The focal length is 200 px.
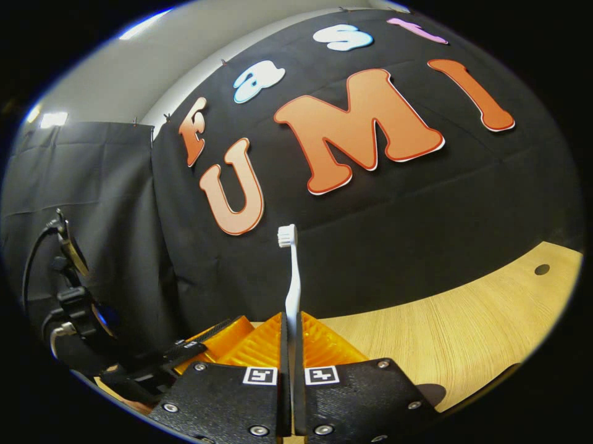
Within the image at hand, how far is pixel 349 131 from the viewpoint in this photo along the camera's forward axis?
1.406 ft

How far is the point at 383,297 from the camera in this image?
47.6 centimetres

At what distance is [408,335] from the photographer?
1.005ft

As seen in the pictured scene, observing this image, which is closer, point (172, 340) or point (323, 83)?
point (323, 83)

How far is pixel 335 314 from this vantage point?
55.2 cm

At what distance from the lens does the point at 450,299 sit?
34.7 cm

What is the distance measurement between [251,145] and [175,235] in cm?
61.3

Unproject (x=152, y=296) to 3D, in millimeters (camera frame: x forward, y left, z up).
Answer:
(679, 671, -394)

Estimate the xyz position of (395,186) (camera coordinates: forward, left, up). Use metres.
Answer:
(0.411, -0.230, 0.094)

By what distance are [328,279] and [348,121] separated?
0.488 meters

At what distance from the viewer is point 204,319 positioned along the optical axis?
77.0 cm

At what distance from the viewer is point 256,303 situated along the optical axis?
0.665m

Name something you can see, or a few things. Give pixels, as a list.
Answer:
- toothbrush [291, 277]
- desktop [478, 327]

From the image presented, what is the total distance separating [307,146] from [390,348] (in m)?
0.578

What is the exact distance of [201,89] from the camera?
74.3cm

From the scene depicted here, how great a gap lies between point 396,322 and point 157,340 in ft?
3.227

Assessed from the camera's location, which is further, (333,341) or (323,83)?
(323,83)
